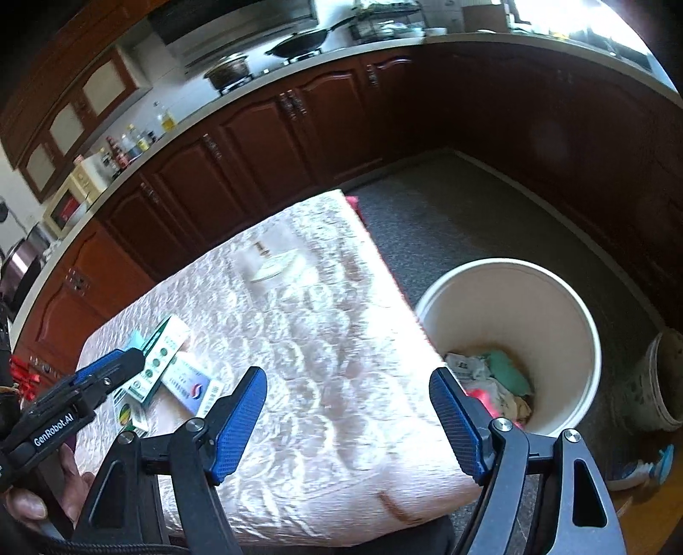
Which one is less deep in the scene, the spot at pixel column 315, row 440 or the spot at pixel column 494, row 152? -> spot at pixel column 315, row 440
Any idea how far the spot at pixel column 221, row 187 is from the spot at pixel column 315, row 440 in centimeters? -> 132.0
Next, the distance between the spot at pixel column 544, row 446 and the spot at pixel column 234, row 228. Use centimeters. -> 150.4
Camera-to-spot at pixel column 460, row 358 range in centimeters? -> 47.0
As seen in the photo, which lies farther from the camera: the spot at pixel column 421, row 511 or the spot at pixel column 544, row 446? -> spot at pixel column 421, row 511
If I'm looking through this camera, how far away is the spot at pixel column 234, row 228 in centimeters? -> 132.8
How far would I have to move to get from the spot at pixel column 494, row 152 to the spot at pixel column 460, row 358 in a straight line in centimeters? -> 115.3
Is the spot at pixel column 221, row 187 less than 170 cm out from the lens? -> yes
